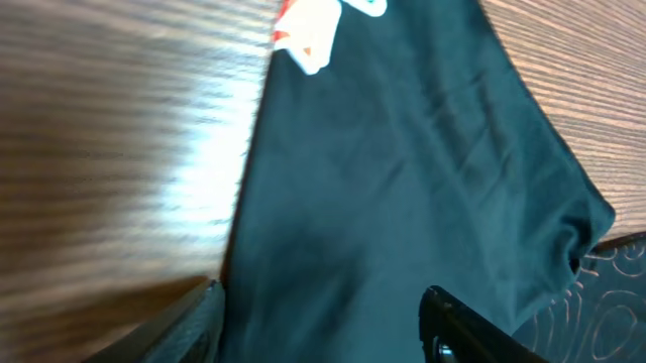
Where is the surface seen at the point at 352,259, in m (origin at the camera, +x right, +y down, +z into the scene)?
(0.010, 0.028, 0.119)

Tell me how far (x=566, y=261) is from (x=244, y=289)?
19.0 centimetres

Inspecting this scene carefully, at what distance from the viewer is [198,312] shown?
0.259 feet

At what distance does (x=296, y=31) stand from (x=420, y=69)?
5.3 cm

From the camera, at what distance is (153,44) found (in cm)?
8.6

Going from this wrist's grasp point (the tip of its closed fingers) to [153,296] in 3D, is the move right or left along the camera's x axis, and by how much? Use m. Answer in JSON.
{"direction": "left", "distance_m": 0.047}

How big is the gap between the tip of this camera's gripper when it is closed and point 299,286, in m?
0.02

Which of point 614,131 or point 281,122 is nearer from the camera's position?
point 281,122

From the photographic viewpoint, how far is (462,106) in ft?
0.47

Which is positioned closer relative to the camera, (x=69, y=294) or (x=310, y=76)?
(x=69, y=294)

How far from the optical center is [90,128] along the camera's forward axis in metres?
0.08

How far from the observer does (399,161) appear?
0.13 metres

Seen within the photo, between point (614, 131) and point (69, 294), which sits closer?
point (69, 294)

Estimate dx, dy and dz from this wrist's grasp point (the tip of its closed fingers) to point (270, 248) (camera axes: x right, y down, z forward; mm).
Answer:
(-16, -13, 9)

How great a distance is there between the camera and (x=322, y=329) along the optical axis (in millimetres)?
115

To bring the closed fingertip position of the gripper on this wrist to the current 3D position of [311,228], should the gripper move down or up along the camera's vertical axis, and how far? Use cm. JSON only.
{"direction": "up", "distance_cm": 1.8}

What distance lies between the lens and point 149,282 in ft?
0.30

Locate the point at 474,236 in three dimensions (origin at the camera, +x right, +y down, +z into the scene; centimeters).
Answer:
(7.1, 2.5, 15.3)

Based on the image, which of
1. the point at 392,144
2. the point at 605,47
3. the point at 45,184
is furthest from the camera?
the point at 605,47

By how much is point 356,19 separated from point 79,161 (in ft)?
0.31

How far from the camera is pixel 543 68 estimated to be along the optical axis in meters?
0.17

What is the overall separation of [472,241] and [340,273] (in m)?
0.07

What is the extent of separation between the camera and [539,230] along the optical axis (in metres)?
0.18

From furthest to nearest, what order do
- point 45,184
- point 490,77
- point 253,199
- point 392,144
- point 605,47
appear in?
point 605,47 → point 490,77 → point 392,144 → point 253,199 → point 45,184

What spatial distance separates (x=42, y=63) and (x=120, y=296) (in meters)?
0.06

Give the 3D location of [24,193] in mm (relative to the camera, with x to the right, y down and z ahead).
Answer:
(-70, 3, 76)
